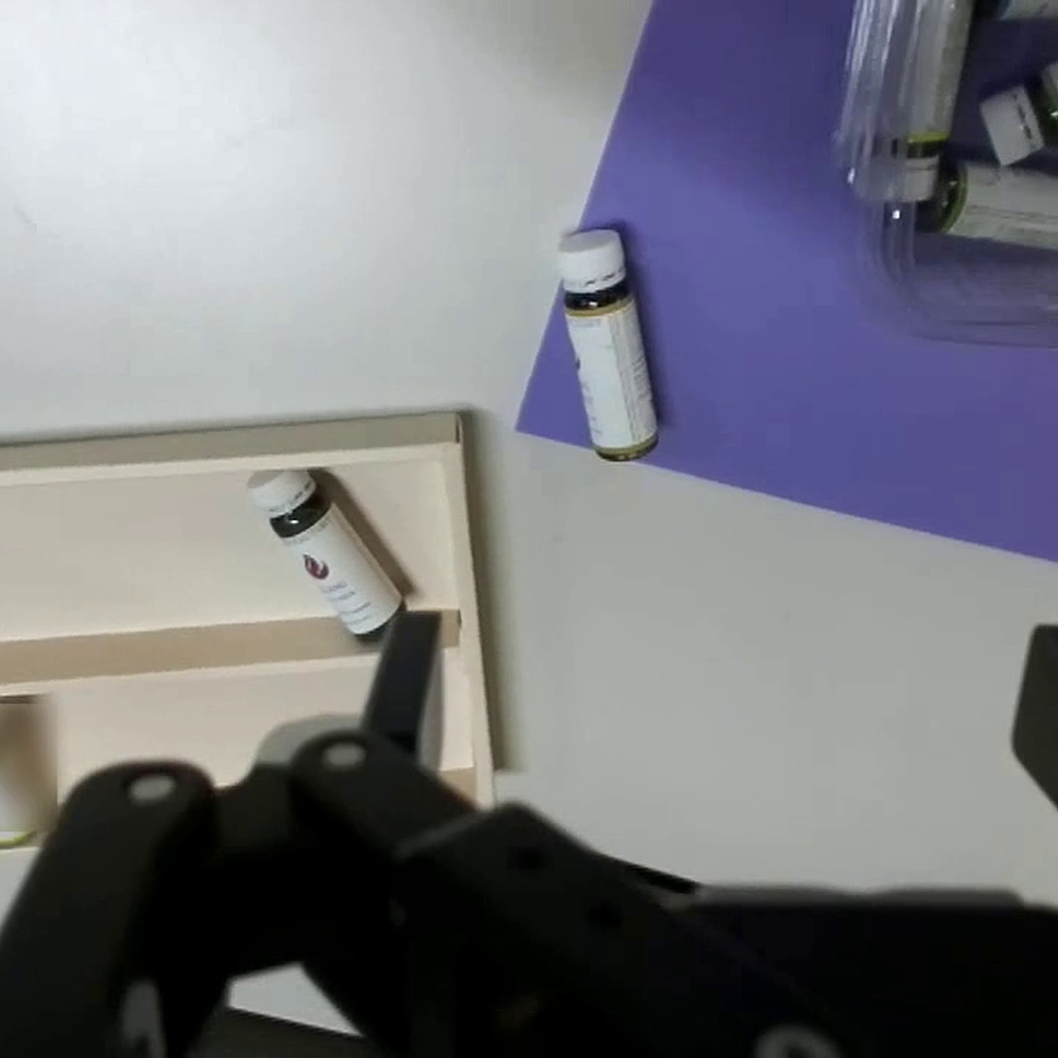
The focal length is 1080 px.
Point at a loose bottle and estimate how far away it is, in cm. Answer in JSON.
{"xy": [609, 360], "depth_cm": 36.5}
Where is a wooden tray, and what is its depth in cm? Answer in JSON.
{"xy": [47, 567], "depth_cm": 41.6}
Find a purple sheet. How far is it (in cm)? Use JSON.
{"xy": [911, 438], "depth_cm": 41.6}
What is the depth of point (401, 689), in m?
0.131
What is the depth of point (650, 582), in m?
0.445
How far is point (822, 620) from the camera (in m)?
0.460
